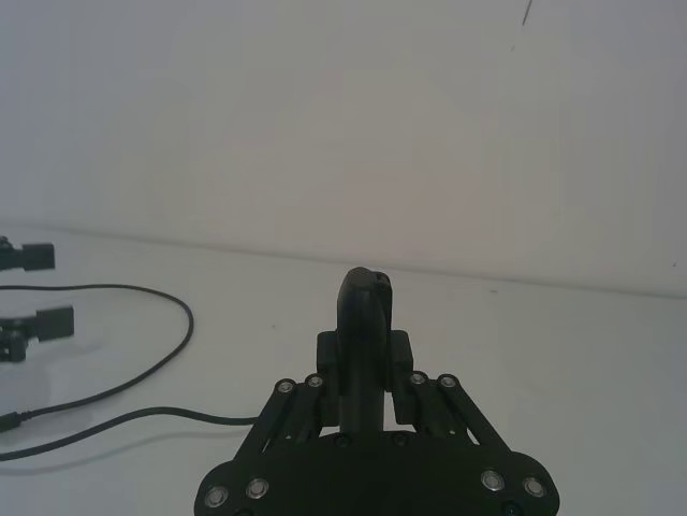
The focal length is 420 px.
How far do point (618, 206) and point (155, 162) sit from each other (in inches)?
25.08

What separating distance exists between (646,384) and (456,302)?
210mm

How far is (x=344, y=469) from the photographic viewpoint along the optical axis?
103mm

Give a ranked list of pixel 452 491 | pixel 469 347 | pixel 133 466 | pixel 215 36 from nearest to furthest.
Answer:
pixel 452 491 < pixel 133 466 < pixel 469 347 < pixel 215 36

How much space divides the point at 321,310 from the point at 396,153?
8.99 inches

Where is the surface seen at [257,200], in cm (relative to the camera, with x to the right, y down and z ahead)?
(-12.9, -8.4, 61.5)

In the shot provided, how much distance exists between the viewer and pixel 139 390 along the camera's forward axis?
0.366m

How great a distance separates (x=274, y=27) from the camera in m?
0.502

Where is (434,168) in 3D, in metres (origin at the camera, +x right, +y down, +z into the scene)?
(0.117, -0.119, 0.558)

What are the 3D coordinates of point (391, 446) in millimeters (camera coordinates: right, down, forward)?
(12, 49, 110)

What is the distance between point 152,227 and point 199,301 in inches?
9.01

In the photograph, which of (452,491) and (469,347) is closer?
(452,491)

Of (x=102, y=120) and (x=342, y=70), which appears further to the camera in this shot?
(x=102, y=120)

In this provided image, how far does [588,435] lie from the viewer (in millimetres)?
332

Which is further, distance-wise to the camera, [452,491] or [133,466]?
[133,466]

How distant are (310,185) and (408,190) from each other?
136 millimetres

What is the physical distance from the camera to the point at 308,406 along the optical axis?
0.139 metres

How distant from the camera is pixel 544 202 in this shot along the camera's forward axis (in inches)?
21.99

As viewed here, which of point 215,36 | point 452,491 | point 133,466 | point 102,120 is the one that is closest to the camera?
point 452,491

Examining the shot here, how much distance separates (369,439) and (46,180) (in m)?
0.719

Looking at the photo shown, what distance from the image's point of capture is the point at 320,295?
52.6 centimetres

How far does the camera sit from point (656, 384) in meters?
0.390

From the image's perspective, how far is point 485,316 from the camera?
0.500 meters
